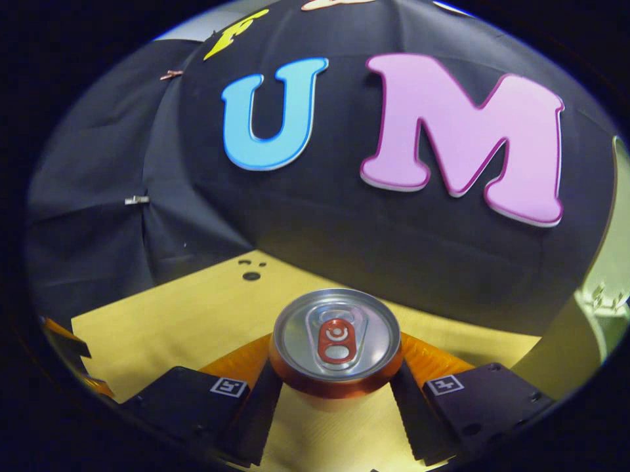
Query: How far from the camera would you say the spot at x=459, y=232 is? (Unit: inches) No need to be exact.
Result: 12 inches
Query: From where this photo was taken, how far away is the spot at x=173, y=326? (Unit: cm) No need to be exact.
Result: 36 centimetres
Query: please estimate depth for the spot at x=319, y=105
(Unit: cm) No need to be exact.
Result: 33 centimetres
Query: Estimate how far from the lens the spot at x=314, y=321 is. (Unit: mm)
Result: 86 millimetres
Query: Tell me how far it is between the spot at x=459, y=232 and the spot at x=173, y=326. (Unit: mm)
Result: 628 millimetres
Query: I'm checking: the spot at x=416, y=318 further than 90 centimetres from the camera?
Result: Nope
